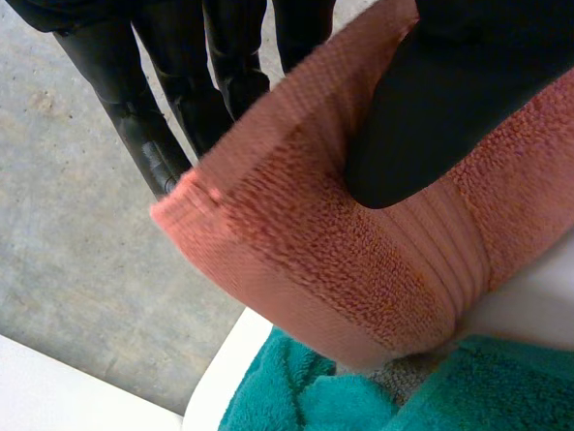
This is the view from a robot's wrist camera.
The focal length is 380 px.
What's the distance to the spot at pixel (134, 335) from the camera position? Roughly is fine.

60cm

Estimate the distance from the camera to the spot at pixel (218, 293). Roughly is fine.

62cm

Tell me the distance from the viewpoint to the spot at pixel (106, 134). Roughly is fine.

56cm

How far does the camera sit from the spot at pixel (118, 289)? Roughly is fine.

59cm

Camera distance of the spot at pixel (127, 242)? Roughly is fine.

58cm

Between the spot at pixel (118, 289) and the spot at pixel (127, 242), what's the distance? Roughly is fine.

7cm

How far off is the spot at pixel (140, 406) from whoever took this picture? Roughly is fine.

57cm

